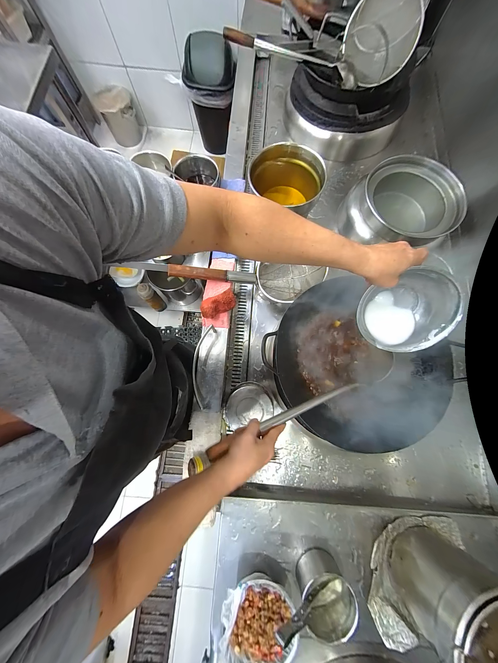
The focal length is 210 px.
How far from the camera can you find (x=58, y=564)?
16.3 centimetres

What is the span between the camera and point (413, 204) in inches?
30.01

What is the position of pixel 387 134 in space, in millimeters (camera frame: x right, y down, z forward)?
(581, -827, 887)

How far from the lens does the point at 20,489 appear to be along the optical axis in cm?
14.1

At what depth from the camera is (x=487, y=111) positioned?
1063 millimetres

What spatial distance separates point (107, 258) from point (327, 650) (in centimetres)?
108.7

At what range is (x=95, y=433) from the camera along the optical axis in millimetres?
205

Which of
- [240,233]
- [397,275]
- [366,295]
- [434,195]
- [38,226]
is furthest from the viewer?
[434,195]

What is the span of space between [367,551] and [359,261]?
74.2 cm

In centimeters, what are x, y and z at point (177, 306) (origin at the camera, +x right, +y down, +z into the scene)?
(-44.1, -15.6, 131.2)

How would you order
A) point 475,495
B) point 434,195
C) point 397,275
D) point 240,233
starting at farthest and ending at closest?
1. point 434,195
2. point 475,495
3. point 397,275
4. point 240,233

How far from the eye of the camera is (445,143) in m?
1.214

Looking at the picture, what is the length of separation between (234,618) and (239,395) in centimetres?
47.2

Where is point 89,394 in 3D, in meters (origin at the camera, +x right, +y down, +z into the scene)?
(-0.153, 0.061, 0.203)

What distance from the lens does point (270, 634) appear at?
448mm

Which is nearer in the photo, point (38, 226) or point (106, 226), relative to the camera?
point (38, 226)

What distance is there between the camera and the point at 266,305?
786 millimetres

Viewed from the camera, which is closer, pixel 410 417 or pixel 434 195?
pixel 410 417

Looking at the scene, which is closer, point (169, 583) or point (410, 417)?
point (410, 417)

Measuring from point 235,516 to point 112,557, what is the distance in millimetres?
401

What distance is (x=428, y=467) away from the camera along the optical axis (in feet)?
2.176

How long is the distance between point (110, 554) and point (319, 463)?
569 mm

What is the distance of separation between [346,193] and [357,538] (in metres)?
1.168
